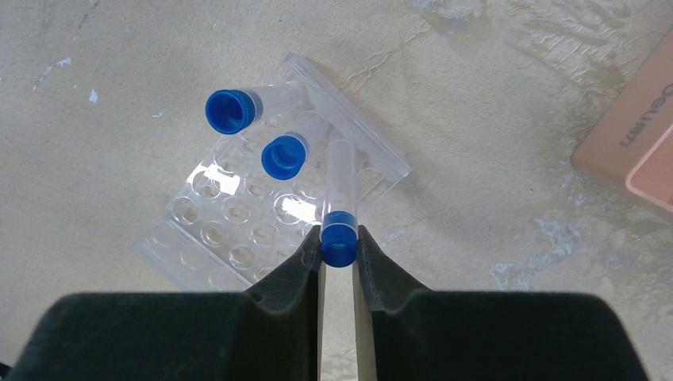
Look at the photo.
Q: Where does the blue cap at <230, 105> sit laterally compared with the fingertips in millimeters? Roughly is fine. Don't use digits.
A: Thirty-five millimetres to the left.
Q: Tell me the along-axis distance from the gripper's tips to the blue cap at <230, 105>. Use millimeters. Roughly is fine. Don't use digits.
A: Eleven millimetres.
